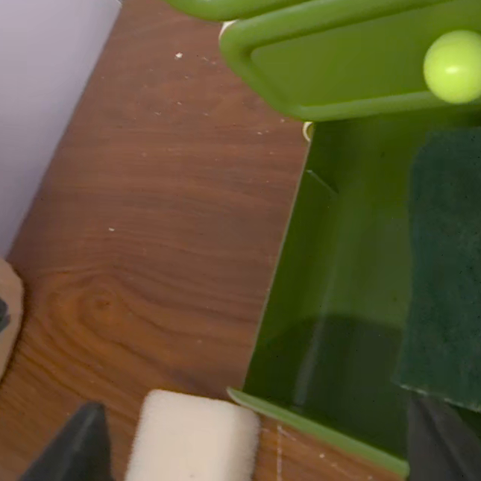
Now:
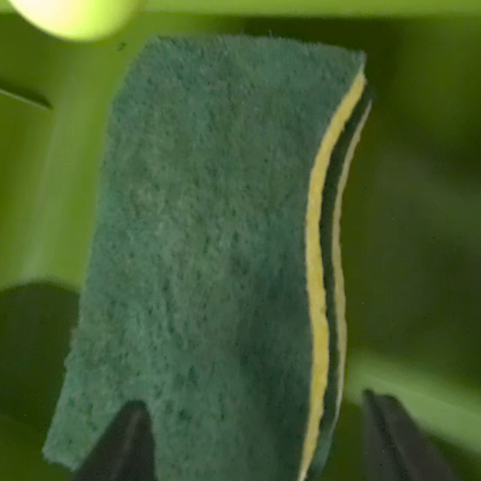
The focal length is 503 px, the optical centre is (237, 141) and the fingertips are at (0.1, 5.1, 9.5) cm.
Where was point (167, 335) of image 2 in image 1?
[476, 298]
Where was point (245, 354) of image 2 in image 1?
out of view
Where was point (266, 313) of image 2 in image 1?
out of view
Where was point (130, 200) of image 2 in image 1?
[436, 223]
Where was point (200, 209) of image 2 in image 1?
out of view
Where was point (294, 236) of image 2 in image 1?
out of view
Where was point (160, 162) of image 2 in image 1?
[454, 199]
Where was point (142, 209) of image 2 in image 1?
[445, 227]
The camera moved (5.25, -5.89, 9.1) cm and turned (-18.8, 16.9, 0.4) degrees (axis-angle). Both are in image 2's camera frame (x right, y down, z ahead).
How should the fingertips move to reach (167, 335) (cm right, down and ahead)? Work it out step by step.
Same point in image 1: (476, 298)
Lens distortion: small
With the camera's turn undone = (476, 298) rotated by (18.8, -16.9, -0.4) degrees = (306, 120)
Disparity in y = 120 - 335 = -215 px
Pixels from centre = 120 - 141 = -21 px
Depth = (focal length * move down - pixels from centre * move ahead) / disparity = (503 * (-5.89) - (-21) * 9.1) / (-215) = (-2962.67 - (-191.1)) / (-215) = -2771.57 / (-215) = 12.9 cm
Right of the camera: about -1.8 cm
Down from the camera: about 4.7 cm
Offset = (right, down, depth) - fingertips = (-1.8, 4.7, 12.9) - (0.1, 5.1, 9.5) = (-1.9, -0.4, 3.4) cm
Would the fingertips close on that exact spot? no
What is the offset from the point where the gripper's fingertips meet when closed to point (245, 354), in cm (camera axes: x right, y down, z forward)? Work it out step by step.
Same point in image 1: out of view, so can't triangulate
Depth by eye: about 12.3 cm
Right of the camera: about 0.2 cm
Down from the camera: about 4.9 cm
Offset = (right, down, depth) - fingertips = (0.2, 4.9, 12.3) - (0.1, 5.1, 9.5) = (0.1, -0.2, 2.8) cm
Would the fingertips close on that exact spot? no
